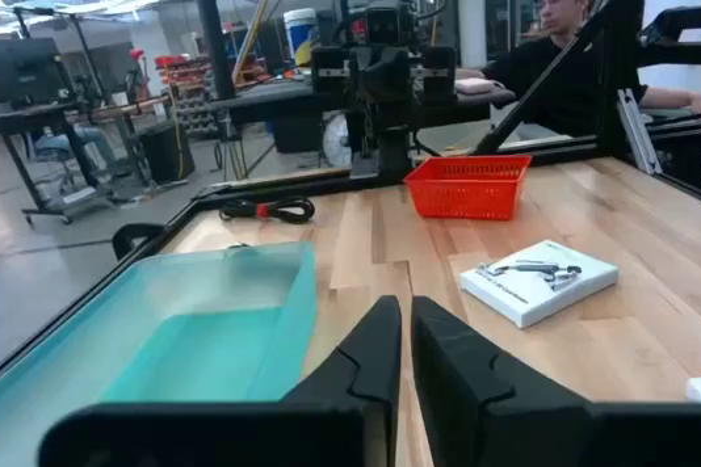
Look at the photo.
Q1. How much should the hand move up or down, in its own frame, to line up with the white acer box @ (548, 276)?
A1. Down 5.1 inches

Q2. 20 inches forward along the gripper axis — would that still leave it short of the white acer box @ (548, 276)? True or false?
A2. False

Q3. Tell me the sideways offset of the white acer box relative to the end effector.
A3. Right 7.0 inches

